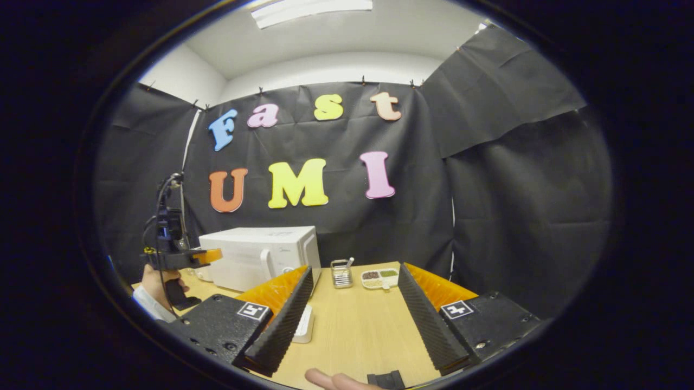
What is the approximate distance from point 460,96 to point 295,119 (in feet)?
3.42

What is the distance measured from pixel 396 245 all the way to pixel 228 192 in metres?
1.07

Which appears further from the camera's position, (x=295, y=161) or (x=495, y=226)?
(x=295, y=161)

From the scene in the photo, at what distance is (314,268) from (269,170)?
27.82 inches

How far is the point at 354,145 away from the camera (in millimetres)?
981

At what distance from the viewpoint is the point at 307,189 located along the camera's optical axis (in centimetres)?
96.7

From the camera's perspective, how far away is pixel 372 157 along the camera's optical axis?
3.167 ft

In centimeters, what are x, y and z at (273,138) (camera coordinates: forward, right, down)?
(98.4, -48.9, -44.2)

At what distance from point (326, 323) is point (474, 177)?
933 mm

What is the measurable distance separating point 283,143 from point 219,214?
650 mm

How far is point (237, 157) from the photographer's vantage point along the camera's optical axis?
0.92 meters

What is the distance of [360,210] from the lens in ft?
3.08

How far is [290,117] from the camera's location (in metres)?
1.00

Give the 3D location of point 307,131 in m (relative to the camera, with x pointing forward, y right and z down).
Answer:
(1.002, -0.266, -0.480)

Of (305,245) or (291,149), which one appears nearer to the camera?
(305,245)

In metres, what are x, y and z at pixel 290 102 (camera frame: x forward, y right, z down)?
(1.017, -0.419, -0.789)

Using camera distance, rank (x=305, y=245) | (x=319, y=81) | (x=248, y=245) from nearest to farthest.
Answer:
(x=248, y=245) → (x=305, y=245) → (x=319, y=81)

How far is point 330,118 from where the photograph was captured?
1.01 metres

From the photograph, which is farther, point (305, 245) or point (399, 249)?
point (399, 249)

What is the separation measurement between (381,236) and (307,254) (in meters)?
0.49

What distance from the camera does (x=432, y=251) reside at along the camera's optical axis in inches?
35.17

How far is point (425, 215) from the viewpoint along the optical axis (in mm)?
914

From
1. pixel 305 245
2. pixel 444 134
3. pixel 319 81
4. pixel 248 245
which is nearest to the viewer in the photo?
pixel 248 245
